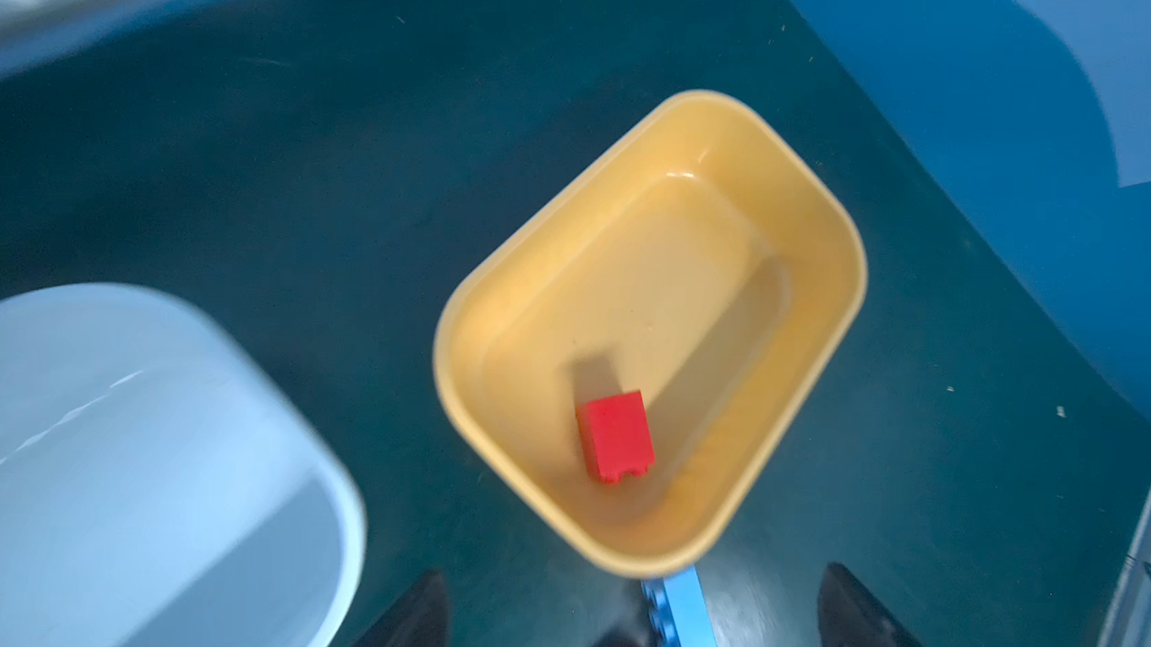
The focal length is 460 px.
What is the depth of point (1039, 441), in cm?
38.2
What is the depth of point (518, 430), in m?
0.252
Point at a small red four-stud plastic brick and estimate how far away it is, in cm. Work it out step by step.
Pixel: (611, 424)
Edge pixels: (583, 446), (649, 431)
Span in the image = √((649 - 583)² + (446 - 431)²) = 68 px
Actual span ≈ 3.6 cm
Depth = focal length · actual span / span in the image = 460 · 3.6 / 68 = 24.4 cm
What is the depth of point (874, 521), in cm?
31.4
